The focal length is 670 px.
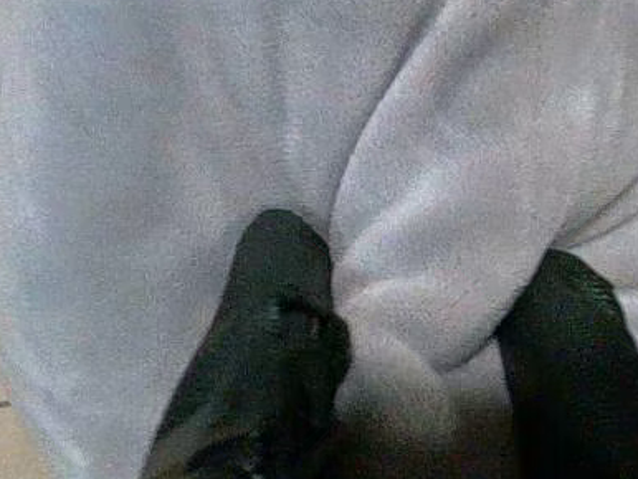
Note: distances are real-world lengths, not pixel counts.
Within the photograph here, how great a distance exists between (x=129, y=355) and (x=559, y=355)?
6.5 cm

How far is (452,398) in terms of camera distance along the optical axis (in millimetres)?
77

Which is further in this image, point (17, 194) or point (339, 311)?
point (17, 194)

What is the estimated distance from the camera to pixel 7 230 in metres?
0.112

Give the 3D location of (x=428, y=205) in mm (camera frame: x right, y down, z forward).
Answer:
(14, -4, 82)

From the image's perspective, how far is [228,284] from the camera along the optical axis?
0.086 metres

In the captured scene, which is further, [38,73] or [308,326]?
[38,73]

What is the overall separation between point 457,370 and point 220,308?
0.029 metres

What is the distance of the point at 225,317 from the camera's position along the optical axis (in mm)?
79

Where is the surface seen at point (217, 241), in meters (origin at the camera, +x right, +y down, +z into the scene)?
(-0.015, 0.000, 0.102)

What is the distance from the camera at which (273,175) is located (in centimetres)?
9.7

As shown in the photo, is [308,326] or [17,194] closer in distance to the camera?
[308,326]

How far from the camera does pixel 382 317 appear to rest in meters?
0.080

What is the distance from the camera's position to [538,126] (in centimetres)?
8.5

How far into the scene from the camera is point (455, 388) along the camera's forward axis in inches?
3.05

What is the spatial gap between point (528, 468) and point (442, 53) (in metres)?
0.049

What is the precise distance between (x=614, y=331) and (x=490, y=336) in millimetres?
14

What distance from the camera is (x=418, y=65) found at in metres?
0.082

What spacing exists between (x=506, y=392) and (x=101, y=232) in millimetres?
63

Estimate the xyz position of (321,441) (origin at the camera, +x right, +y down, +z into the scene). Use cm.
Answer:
(0.0, 2.0, 6.7)
